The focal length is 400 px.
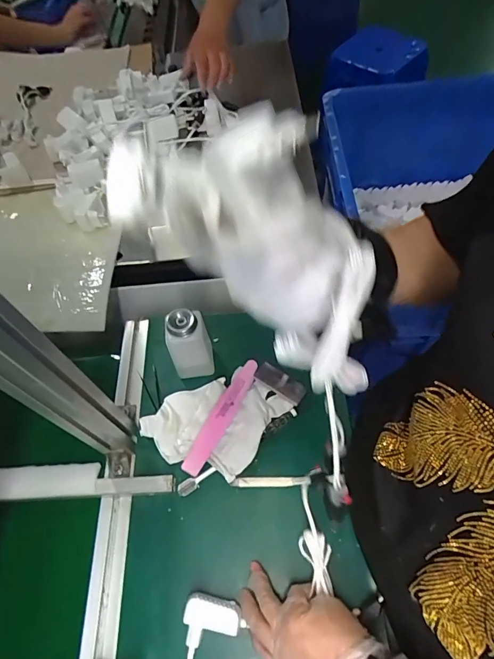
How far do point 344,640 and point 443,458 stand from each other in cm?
22.0

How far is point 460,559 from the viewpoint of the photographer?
0.781ft

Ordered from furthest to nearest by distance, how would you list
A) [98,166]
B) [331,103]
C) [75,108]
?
[75,108] > [331,103] > [98,166]

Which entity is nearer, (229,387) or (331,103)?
(229,387)

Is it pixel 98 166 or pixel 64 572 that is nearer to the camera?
pixel 64 572

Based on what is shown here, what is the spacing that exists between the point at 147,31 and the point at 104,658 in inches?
74.72

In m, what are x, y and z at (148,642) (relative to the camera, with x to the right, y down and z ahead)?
(-0.109, 0.346, 0.437)

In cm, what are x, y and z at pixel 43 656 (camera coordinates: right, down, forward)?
(-26.5, 42.6, 51.5)

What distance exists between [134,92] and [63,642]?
93.7 centimetres

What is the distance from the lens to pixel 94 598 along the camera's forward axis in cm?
47.1

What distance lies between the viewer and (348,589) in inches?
18.12

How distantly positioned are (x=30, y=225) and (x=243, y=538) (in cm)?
63.4

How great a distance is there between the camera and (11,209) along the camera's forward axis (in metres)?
0.743

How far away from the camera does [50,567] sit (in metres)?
0.556

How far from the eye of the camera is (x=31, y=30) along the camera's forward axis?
122.9 cm

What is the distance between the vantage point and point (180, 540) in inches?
19.33

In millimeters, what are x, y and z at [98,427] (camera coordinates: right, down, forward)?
(-169, 111, 450)

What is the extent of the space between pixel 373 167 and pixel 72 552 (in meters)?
0.989

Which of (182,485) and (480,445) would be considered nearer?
(480,445)

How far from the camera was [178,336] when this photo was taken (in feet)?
1.663

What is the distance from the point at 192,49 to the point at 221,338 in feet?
1.824

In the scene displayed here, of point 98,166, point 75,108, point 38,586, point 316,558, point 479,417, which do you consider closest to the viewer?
point 479,417

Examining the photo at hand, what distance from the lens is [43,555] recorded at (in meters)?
0.557
